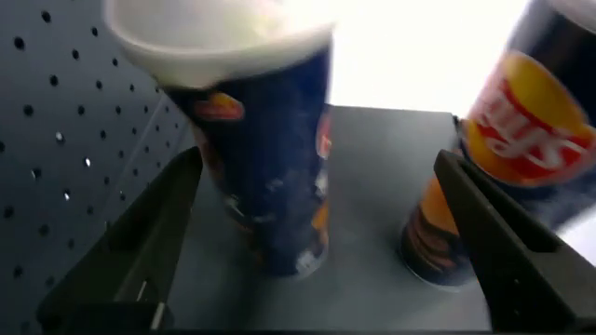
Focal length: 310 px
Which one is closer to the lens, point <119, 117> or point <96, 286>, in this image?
point <96, 286>
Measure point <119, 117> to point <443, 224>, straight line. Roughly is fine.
approximately 27 cm
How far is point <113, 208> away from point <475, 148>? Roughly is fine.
approximately 27 cm
